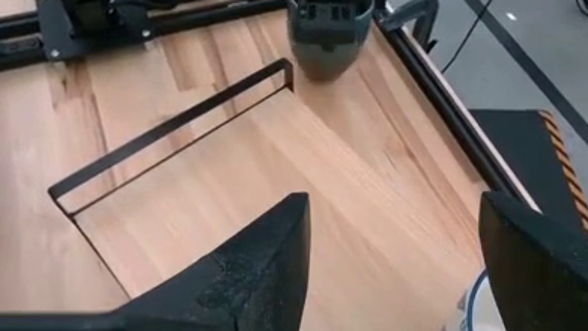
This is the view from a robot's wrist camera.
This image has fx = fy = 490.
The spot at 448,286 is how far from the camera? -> 349 millimeters
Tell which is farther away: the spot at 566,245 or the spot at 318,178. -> The spot at 318,178
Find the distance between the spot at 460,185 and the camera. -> 561 millimeters
